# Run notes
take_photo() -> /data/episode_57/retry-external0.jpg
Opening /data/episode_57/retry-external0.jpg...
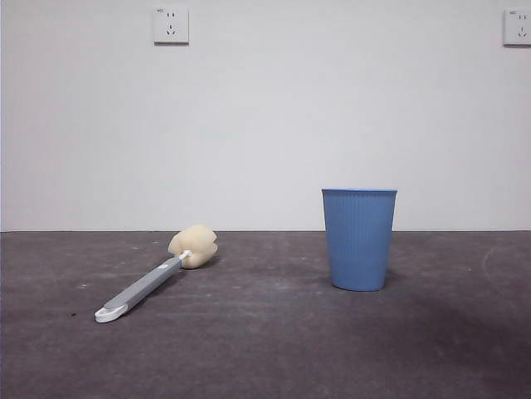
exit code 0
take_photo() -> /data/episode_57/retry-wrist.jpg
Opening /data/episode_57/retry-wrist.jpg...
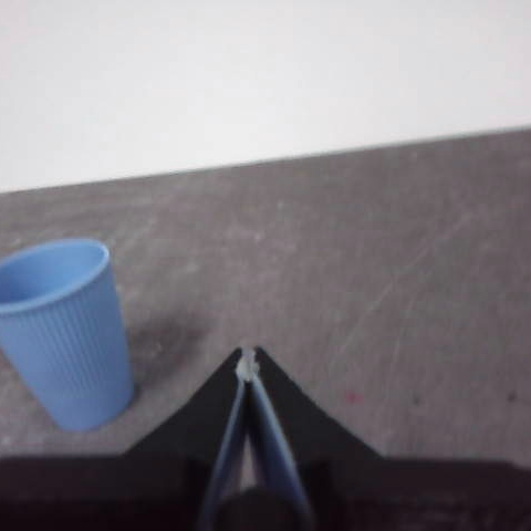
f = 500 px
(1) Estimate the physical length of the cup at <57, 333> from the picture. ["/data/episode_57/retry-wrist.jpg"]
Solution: 0.121 meters
